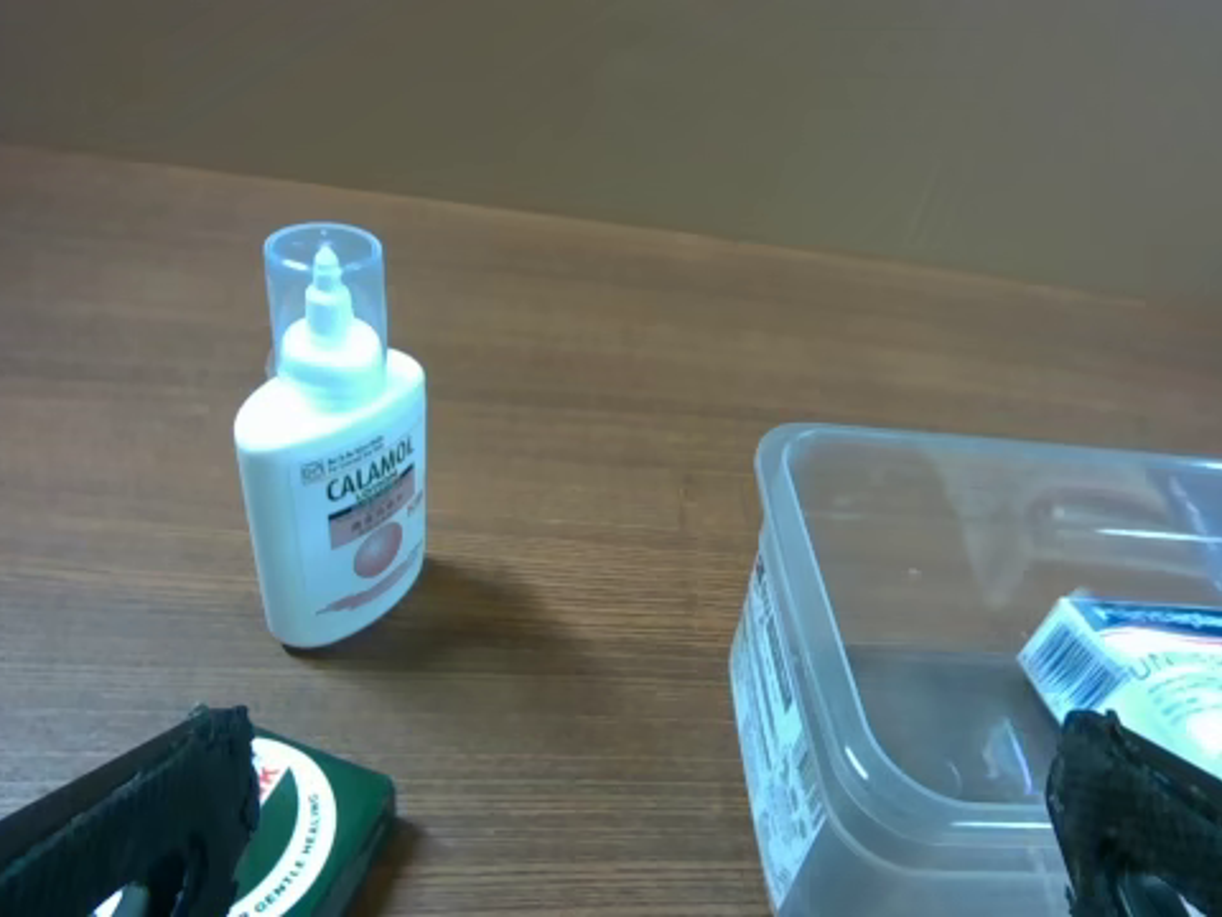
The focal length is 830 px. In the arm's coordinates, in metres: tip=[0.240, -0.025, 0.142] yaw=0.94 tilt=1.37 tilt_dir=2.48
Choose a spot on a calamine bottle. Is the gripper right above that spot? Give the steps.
Calamine bottle: pixel (334, 472)
Spot straight below the gripper: below the image
Gap right in the image ~ -0.080 m
Gap up in the image ~ 0.130 m
Image right, in the arm's axes = (cos(yaw), sin(yaw)) = (cos(0.94), sin(0.94)) = (0.590, 0.808)
Image up, in the arm's axes = (-sin(yaw), cos(yaw)) = (-0.808, 0.590)
Move = gap right * image right + gap up * image up = -0.080 * (0.590, 0.808) + 0.130 * (-0.808, 0.590) = (-0.152, 0.012) m
Goal = tip + move = (0.240, -0.025) + (-0.152, 0.012) = (0.088, -0.013) m
Distance to move = sqrt((-0.152)**2 + 0.012**2) = 0.152 m
Lined up (within 0.02 m)? 0.152 >= 0.02, so no
